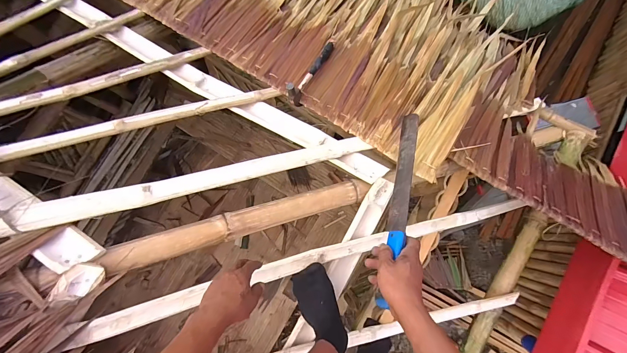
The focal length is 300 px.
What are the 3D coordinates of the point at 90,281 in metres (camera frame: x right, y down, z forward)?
(-0.397, 0.187, 0.527)

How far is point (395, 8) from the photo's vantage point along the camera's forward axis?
103.6 centimetres

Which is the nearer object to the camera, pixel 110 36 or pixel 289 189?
pixel 110 36

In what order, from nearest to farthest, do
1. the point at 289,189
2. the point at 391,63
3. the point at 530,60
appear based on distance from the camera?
1. the point at 391,63
2. the point at 530,60
3. the point at 289,189

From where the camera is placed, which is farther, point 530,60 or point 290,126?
point 530,60

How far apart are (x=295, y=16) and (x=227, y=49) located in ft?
0.896

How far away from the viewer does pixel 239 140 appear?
2467mm

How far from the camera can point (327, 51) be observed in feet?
2.992

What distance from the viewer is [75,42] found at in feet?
2.799

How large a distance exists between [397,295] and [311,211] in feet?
1.105

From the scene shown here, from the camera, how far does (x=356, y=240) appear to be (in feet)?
2.468

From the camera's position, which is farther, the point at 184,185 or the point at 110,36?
the point at 110,36

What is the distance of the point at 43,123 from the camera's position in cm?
213.9

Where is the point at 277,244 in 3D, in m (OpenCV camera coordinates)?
(-0.352, 0.654, 2.856)

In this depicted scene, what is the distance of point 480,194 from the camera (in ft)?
6.605

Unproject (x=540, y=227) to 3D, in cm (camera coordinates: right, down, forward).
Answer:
(81.1, 18.3, 105.6)

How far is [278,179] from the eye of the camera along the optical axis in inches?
95.65

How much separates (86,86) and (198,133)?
1879 millimetres

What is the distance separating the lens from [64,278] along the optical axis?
1.661 feet

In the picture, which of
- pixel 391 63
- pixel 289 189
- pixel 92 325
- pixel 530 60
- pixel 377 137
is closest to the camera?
pixel 92 325

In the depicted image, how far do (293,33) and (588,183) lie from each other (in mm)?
1073

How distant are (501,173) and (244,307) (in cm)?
80.4

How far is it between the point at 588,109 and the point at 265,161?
5.550ft
